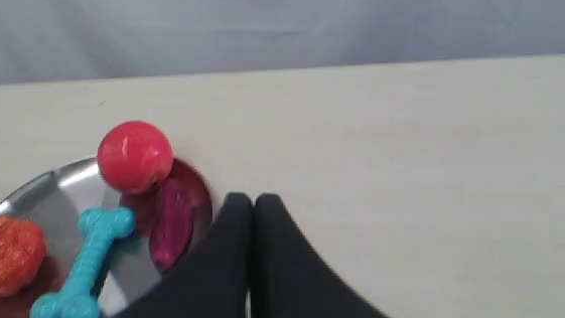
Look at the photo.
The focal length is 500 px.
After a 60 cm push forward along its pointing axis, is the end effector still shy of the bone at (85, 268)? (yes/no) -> no
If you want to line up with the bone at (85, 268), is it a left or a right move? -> left
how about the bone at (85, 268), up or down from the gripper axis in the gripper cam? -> down
